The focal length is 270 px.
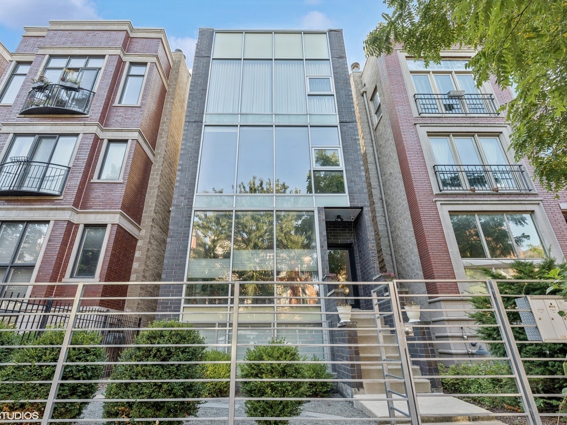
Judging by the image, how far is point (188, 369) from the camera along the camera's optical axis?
11.0 ft

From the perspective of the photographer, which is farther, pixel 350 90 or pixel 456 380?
pixel 350 90

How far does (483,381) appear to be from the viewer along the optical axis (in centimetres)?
477

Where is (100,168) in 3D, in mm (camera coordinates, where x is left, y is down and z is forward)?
(6407, -1531, 9339)

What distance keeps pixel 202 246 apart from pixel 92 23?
11.0 m

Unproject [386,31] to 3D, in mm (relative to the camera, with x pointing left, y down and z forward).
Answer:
(-1766, -3133, 4783)

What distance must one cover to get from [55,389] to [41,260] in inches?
260

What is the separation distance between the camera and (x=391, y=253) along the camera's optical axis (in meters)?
9.84

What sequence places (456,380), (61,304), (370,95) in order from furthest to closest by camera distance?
(370,95), (61,304), (456,380)

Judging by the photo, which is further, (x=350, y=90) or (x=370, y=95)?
(x=370, y=95)

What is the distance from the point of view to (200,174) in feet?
28.4

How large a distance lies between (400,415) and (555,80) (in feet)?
15.9

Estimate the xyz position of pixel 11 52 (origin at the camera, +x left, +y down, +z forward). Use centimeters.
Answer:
(1259, -742, 1220)

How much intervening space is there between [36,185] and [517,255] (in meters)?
14.8

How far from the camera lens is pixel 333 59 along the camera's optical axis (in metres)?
10.6

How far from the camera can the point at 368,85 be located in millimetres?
12579

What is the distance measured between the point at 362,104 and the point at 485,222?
289 inches

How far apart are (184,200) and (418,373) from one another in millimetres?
7245

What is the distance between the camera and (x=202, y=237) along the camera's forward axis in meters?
7.88

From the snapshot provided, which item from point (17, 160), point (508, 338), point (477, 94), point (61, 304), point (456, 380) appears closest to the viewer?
point (508, 338)

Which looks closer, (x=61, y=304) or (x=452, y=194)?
(x=61, y=304)

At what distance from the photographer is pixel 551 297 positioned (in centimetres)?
340

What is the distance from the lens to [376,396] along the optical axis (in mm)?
4613
